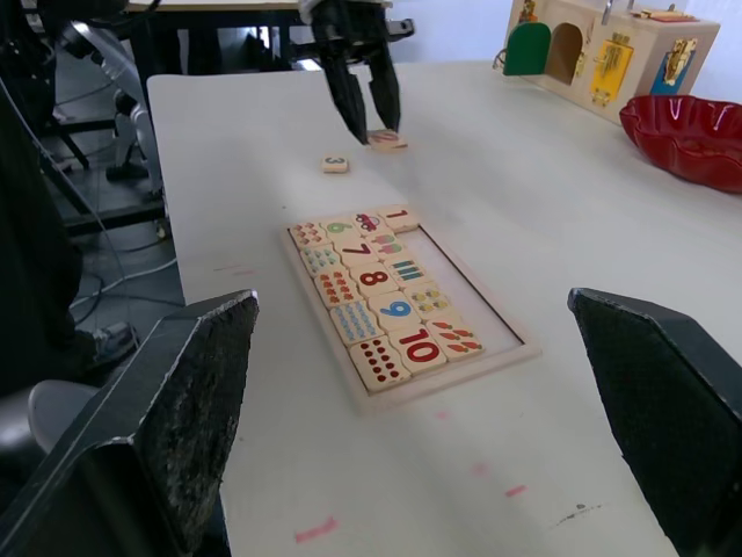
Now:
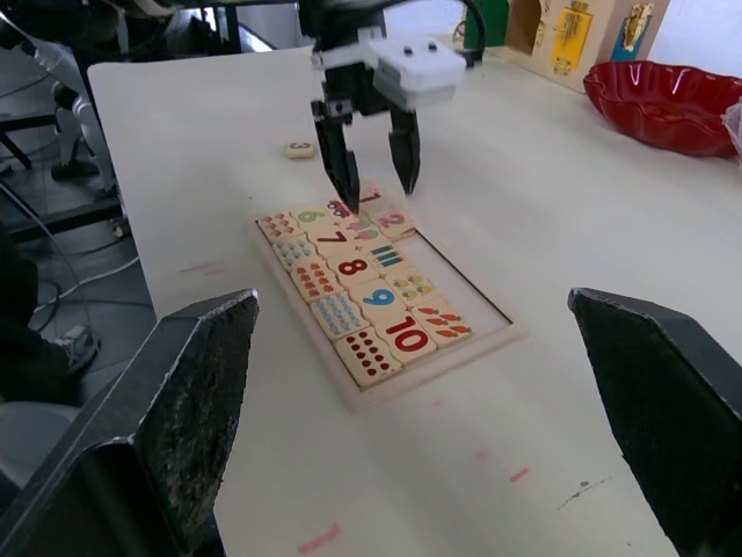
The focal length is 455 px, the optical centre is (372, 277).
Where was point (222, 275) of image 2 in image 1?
[250, 277]
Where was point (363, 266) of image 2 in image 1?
[384, 278]
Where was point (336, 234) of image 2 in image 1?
[361, 246]
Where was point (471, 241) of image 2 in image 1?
[491, 262]
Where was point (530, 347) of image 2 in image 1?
[539, 368]
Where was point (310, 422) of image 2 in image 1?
[318, 420]
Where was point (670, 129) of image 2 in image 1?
[706, 164]
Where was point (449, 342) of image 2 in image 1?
[459, 357]
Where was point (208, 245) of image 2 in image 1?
[240, 248]
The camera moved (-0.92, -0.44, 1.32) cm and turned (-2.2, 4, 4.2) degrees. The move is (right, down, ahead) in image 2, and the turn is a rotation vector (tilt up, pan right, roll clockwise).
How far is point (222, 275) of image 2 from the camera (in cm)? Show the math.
In image 1: (250, 277)
Lens distortion: small
With the camera's turn undone = (250, 277) rotated by (2.2, -4, -4.2) degrees = (215, 270)
Parallax in x = 215 − 222 = -7 px, too small to triangulate
Depth ≈ 32.4 cm
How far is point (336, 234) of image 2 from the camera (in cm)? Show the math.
In image 1: (361, 246)
Lens distortion: small
With the camera's turn undone = (361, 246) rotated by (2.2, -4, -4.2) degrees = (326, 230)
Parallax in x = 326 − 336 = -10 px
Pixels from centre = 326 − 372 = -46 px
Depth = (focal length × move right − pixels from centre × move ahead) ÷ parallax = (455 × (-0.92) − (-46) × 1.32) ÷ (-10) = (-418.6 − (-60.72)) ÷ (-10) = -357.88 ÷ (-10) = 35.8 cm
